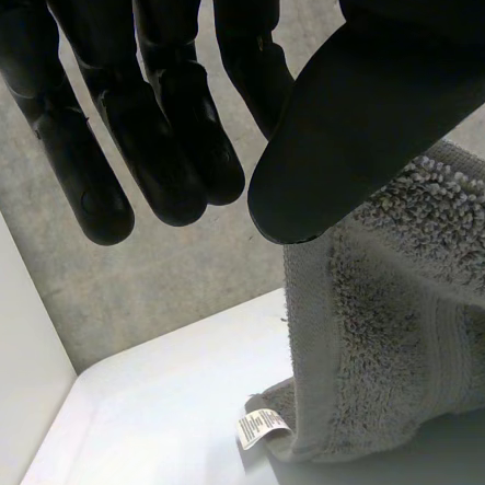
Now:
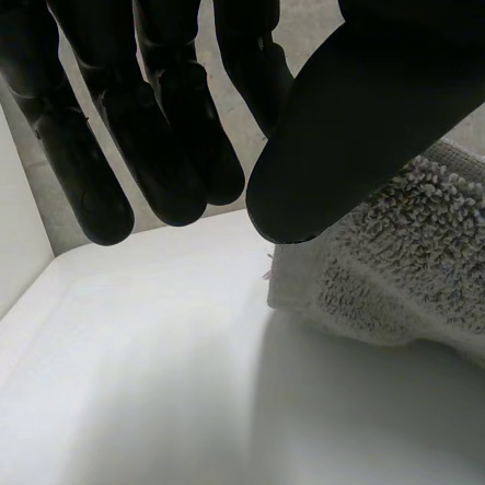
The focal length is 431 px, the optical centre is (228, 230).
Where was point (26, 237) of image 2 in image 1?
[51, 363]
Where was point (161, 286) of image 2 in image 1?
[179, 394]
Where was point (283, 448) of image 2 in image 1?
out of view
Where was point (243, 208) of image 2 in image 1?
[243, 301]
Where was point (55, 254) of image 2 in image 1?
[77, 373]
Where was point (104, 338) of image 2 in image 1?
[136, 456]
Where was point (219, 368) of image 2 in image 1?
[240, 471]
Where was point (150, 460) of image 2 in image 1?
out of view
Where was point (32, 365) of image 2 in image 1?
out of view
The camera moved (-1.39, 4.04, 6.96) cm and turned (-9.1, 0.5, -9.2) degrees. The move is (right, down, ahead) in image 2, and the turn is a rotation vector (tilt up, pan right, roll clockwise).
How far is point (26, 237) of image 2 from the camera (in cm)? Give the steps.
Match in image 1: (51, 363)
Lens distortion: small
Corrected for the turn = (51, 363) rotated by (9.1, -0.5, 9.2) degrees = (39, 263)
Disparity in y = 263 - 237 = 26 px
Pixels from centre = 263 - 230 = 33 px
Depth = (focal length × move down - pixels from centre × move ahead) / disparity = (431 × 4.04 - 33 × 6.96) / 26 = (1741.24 - 229.68) / 26 = 1511.56 / 26 = 58.1 cm
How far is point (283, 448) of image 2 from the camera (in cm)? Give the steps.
Match in image 1: out of view, so can't triangulate
Depth ≈ 22.9 cm
